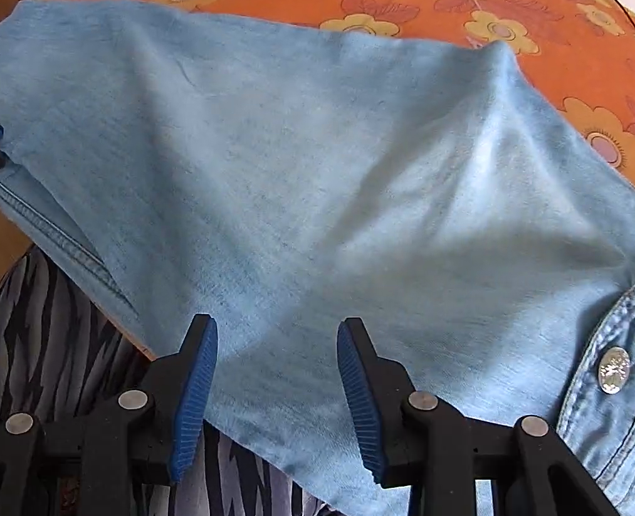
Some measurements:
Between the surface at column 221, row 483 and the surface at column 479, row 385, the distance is 139 millimeters.
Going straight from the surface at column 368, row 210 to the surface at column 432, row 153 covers 46 millimeters.
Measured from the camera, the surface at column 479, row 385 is 137 millimeters away.
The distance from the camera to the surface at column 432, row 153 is 187 millimeters.
